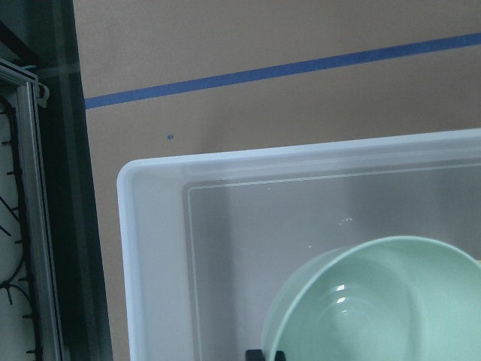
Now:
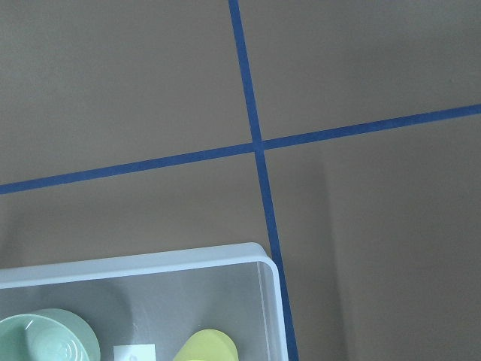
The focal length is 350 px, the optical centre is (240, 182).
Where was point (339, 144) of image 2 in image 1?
out of view
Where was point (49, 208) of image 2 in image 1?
[261, 106]
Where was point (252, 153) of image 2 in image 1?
out of view
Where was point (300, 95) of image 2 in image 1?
out of view
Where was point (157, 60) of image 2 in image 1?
out of view
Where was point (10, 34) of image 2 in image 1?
out of view
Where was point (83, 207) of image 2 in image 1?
[305, 104]
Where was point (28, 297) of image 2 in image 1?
[230, 213]
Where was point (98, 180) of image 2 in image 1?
[325, 71]
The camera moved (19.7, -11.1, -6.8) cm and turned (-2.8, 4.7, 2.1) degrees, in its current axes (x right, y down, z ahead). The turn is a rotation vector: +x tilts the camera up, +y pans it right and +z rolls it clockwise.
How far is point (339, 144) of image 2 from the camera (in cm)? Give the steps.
In image 1: out of view, so can't triangulate
Estimated depth ≈ 36.1 cm
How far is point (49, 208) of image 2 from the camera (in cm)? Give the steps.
In image 1: (261, 106)
Lens distortion: small
Without the rotation = (261, 106) rotated by (2.8, -4.7, -2.1) degrees = (229, 88)
Parallax in x = 229 − 49 = 180 px
Pixels from centre = 229 − 240 = -11 px
Depth = (focal length × move right − pixels from centre × move ahead) ÷ parallax = (350 × 19.7 − (-11) × (-6.8)) ÷ 180 = (6895 − 74.8) ÷ 180 = 6820.2 ÷ 180 = 37.9 cm
